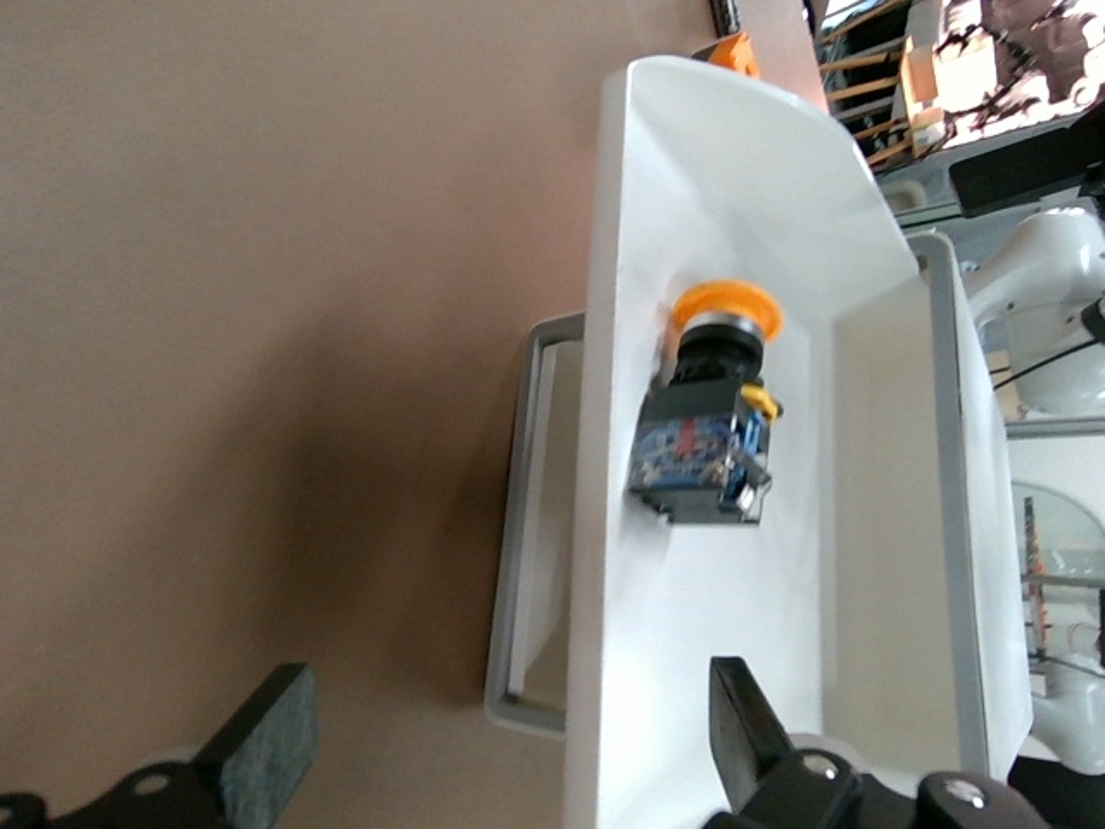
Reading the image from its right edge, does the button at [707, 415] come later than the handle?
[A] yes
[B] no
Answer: [B] no
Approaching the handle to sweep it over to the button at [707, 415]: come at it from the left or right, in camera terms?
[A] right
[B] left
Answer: [B] left
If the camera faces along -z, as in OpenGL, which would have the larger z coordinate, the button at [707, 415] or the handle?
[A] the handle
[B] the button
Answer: [B] the button
